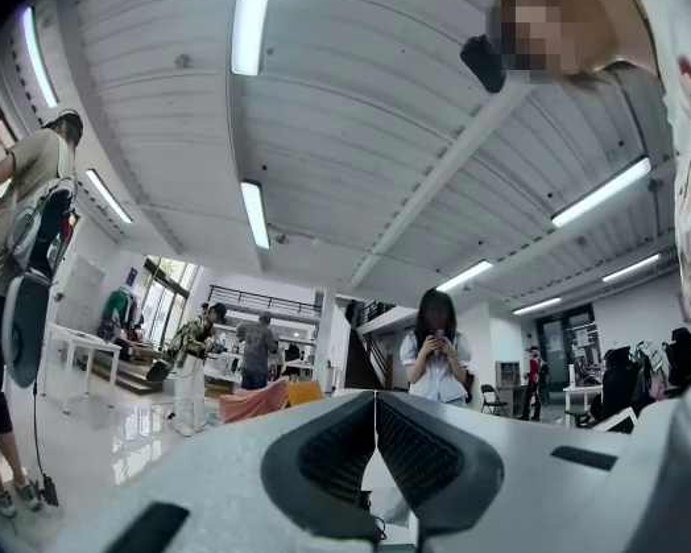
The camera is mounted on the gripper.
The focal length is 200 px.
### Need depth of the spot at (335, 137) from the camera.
1.68 meters.

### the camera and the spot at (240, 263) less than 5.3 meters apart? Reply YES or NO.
YES.

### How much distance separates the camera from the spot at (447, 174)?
1.61 meters.

